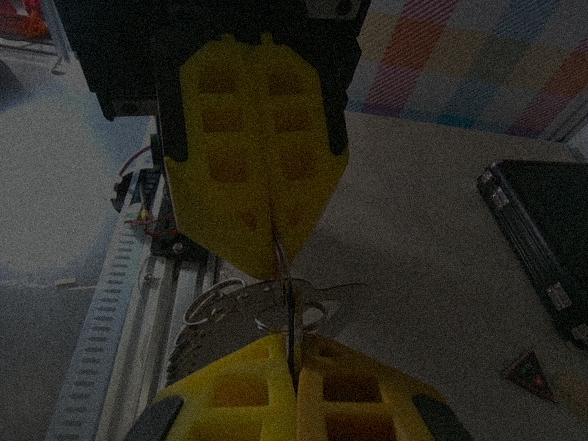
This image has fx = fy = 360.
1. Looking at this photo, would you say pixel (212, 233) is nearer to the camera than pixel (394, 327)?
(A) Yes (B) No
(A)
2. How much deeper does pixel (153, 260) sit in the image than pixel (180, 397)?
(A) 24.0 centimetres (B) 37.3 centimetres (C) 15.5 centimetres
(B)
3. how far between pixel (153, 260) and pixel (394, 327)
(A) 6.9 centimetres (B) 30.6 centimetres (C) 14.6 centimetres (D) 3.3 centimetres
(B)
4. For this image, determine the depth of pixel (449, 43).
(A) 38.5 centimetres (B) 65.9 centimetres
(B)
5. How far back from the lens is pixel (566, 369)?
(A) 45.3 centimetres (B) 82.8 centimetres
(A)
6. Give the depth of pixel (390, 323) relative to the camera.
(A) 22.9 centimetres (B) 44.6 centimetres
(B)
